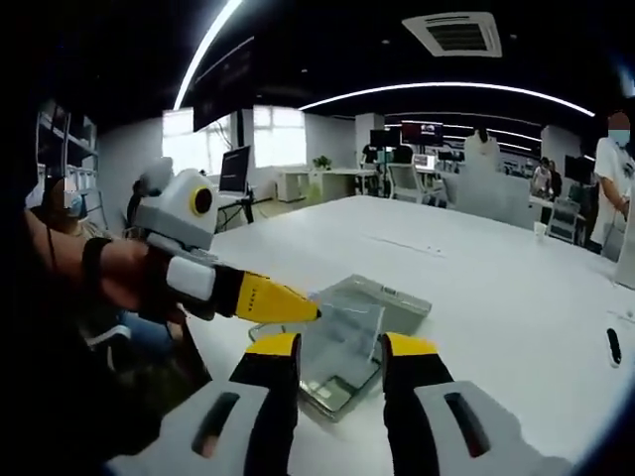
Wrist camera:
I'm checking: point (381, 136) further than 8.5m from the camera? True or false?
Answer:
False.
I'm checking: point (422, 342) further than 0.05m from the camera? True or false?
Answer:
True.
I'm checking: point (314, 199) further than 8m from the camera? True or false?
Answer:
False.
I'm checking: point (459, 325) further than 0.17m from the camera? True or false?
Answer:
True.
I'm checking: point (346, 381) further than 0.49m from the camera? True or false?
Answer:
False.
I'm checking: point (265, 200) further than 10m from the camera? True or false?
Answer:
False.
